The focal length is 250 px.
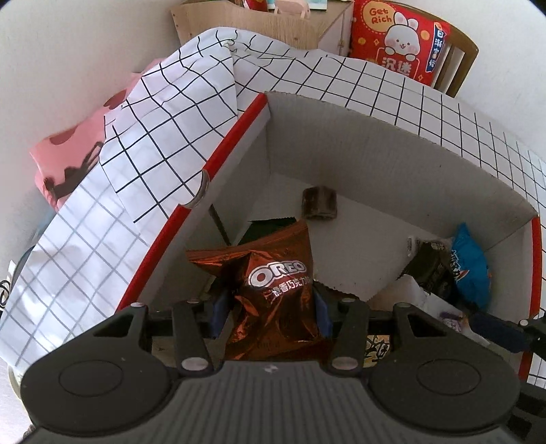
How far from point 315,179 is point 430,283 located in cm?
15.4

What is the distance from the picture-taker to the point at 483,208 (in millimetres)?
176

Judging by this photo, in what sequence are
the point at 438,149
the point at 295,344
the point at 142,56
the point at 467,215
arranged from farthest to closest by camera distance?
the point at 142,56 → the point at 467,215 → the point at 438,149 → the point at 295,344

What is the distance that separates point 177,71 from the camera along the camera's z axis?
34.6 centimetres

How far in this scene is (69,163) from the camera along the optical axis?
0.301 meters

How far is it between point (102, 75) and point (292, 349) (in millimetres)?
544

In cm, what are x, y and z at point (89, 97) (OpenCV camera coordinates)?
(-34.7, -24.9, 34.9)

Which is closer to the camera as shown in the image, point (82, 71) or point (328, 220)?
point (328, 220)

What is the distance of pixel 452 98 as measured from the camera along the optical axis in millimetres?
343

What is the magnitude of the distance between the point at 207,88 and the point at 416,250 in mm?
338

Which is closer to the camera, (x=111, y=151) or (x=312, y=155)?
(x=312, y=155)

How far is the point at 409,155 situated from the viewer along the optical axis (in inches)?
7.24

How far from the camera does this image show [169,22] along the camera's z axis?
1.360 feet

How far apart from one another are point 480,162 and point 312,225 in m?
0.296

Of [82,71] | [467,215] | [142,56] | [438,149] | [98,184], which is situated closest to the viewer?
[438,149]

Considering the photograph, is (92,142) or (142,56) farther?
(142,56)

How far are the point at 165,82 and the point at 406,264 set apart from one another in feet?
1.402

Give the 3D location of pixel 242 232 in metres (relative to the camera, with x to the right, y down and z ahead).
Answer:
(-0.029, 0.005, 0.255)

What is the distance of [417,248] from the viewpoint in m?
0.227

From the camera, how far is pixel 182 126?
30.4 cm

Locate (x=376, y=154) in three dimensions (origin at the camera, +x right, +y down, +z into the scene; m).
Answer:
(0.091, -0.063, 0.201)

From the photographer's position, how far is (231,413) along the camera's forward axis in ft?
0.143

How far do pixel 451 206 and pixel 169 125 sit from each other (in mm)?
341
